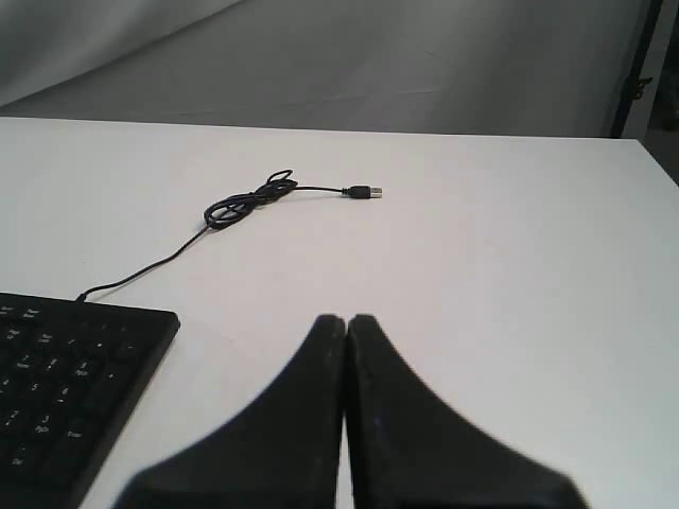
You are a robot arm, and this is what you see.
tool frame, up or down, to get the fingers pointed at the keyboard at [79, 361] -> The gripper should go down.
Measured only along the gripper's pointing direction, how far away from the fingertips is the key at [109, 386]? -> Looks like 159mm.
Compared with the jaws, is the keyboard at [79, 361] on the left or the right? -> Should be left.
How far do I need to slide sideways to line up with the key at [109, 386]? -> Around 134mm left.
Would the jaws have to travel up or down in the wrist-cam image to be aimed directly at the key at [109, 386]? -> Shift down.
